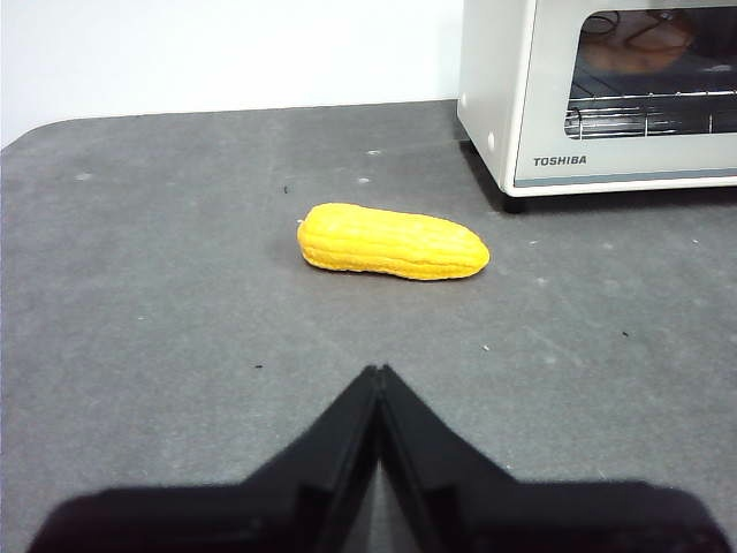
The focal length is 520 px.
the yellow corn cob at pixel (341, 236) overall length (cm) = 13.4
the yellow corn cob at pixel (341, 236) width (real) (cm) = 4.4
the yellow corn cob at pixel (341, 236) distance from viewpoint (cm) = 35.5
